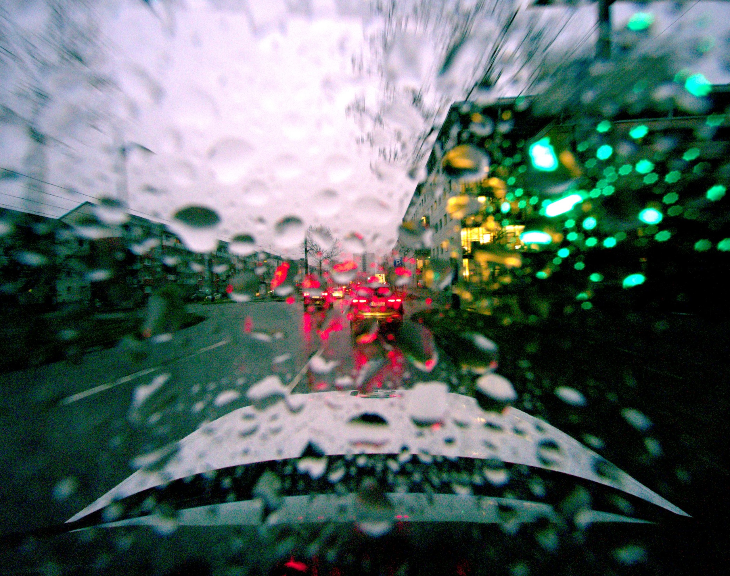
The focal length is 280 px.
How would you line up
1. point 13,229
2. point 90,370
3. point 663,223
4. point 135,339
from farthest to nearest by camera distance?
1. point 13,229
2. point 663,223
3. point 135,339
4. point 90,370

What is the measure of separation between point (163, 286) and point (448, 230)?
187 ft

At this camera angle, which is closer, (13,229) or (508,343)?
(508,343)

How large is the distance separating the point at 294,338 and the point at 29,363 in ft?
18.1

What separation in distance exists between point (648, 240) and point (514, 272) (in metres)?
15.1

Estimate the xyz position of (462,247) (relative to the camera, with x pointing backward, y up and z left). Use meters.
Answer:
(-31.28, 4.48, -11.07)

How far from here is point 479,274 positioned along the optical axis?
30.8 m

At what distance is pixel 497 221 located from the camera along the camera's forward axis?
6583mm

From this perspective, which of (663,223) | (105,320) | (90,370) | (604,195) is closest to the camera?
(604,195)

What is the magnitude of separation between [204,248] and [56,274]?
1209 inches

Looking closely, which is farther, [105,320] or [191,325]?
[105,320]

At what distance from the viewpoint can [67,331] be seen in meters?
9.77

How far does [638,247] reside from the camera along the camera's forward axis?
30.6m

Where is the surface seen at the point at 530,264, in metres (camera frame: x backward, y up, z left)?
(-31.08, 2.68, -18.60)

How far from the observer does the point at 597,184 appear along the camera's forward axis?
3856mm

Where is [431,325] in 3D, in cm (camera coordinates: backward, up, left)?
(-934, -124, -223)

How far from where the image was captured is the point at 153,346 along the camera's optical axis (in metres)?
7.64

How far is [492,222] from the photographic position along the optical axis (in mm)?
6667

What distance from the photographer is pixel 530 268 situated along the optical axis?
1224 inches

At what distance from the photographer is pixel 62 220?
4828cm

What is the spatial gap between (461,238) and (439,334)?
26072 mm

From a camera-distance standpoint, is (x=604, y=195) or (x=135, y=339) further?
(x=135, y=339)

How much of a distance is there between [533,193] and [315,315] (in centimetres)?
1637
